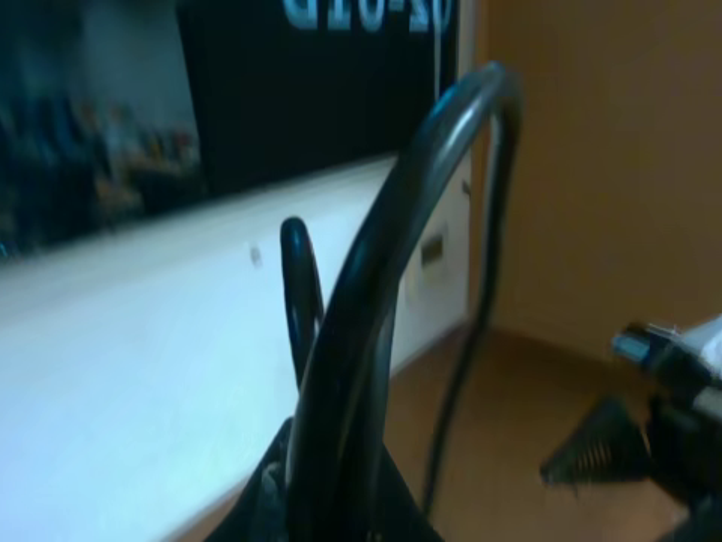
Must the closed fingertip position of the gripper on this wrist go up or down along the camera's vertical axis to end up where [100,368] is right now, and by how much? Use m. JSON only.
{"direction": "down", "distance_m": 0.070}

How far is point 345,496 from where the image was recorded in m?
0.064

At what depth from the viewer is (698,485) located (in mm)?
301

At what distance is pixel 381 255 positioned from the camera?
62 millimetres

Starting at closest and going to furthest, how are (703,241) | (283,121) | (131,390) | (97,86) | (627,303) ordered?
(97,86) → (131,390) → (283,121) → (703,241) → (627,303)

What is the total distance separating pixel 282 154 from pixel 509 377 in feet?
1.901

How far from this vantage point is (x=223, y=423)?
2.180 ft

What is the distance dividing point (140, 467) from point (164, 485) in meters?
0.051

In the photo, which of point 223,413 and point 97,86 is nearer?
point 97,86

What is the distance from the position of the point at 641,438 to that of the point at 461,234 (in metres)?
0.729

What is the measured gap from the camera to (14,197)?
1.455 feet

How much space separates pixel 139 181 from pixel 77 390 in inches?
9.14

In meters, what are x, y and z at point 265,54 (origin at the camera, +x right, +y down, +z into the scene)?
(-0.121, -0.273, 0.610)

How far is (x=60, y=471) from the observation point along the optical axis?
500mm

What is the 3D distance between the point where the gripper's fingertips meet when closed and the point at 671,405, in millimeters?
314

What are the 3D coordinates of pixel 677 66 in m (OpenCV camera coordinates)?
(0.497, -0.321, 0.785)

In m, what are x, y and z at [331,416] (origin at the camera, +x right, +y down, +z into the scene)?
(-0.004, 0.019, 0.063)

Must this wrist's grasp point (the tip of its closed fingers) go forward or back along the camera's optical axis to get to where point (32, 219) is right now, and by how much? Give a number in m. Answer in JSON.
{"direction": "forward", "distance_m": 0.361}

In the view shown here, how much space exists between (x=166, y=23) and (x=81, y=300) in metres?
0.306

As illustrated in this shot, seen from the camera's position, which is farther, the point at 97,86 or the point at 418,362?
the point at 418,362

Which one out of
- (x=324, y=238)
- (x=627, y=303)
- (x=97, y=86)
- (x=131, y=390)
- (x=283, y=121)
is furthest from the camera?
(x=627, y=303)

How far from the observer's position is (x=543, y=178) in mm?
967

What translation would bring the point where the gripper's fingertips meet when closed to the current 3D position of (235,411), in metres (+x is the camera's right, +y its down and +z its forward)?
(-0.171, 0.163, 0.582)

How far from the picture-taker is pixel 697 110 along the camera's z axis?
0.784 metres

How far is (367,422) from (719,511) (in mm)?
286

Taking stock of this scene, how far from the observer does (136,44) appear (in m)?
0.493

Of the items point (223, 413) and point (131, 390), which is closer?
point (131, 390)
